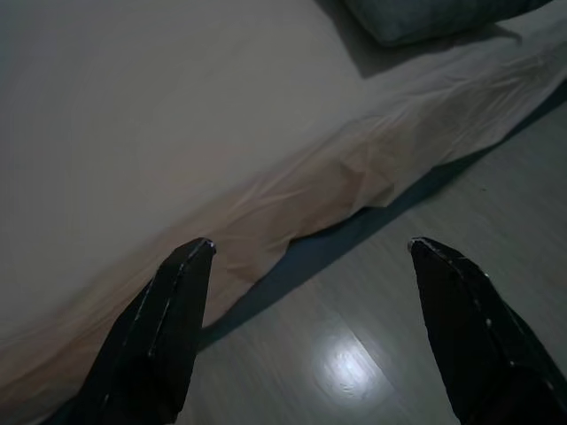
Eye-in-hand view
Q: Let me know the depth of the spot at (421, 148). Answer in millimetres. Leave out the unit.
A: 591
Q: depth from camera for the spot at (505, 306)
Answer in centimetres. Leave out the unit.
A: 7.5
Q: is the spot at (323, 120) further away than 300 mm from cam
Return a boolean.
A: true
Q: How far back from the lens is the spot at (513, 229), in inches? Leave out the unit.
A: 35.8
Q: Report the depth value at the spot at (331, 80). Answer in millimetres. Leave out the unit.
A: 536
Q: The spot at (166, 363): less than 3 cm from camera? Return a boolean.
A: false
